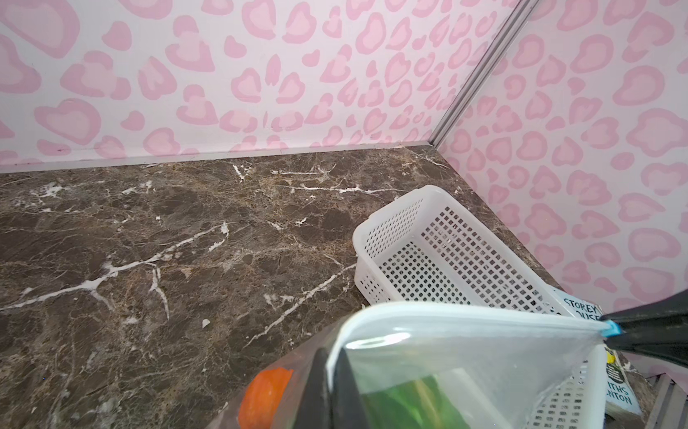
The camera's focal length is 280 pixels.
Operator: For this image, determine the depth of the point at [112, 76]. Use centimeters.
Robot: I'd say 37.7 cm.
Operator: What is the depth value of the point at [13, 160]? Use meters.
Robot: 0.375 m or so.
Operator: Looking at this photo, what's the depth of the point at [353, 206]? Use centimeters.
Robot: Around 58.5 cm.
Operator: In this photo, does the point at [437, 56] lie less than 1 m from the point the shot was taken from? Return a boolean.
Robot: true
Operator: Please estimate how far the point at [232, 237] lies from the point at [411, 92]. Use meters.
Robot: That's roughly 0.570 m.
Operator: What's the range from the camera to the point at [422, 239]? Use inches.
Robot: Approximately 22.0 in.
